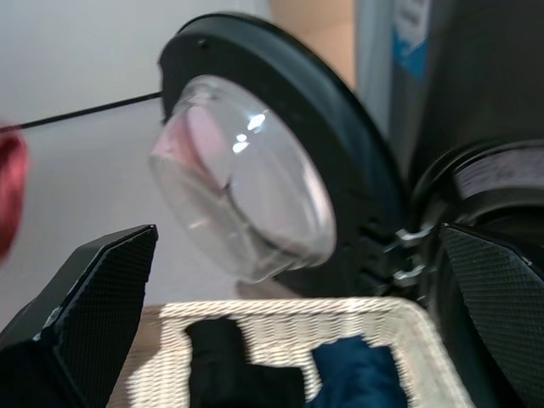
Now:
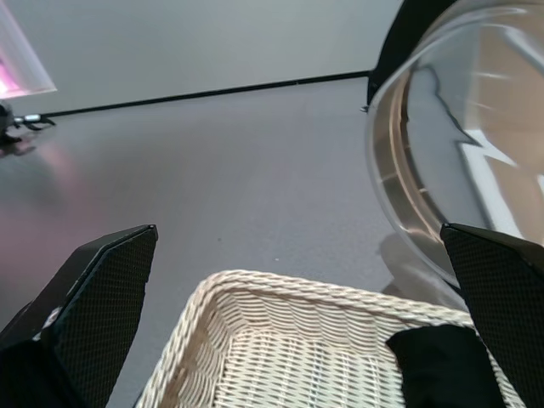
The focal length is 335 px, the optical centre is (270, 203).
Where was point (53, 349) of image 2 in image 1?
on the gripper
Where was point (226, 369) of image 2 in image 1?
hidden
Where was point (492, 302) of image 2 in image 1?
on the gripper
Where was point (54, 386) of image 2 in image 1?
on the gripper
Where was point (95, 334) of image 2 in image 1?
on the gripper
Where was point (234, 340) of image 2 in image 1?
hidden
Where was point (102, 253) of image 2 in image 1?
on the gripper
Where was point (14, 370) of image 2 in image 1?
on the gripper
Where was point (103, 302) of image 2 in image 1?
on the gripper
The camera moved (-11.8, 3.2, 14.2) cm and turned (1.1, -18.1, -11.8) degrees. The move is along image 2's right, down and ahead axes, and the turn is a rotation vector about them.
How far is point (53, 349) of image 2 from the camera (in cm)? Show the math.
In image 1: it moves with the camera, so can't triangulate
Estimated depth ≈ 5.9 cm
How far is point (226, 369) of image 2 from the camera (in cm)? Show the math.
In image 1: hidden, so can't triangulate
Estimated depth ≈ 30.8 cm
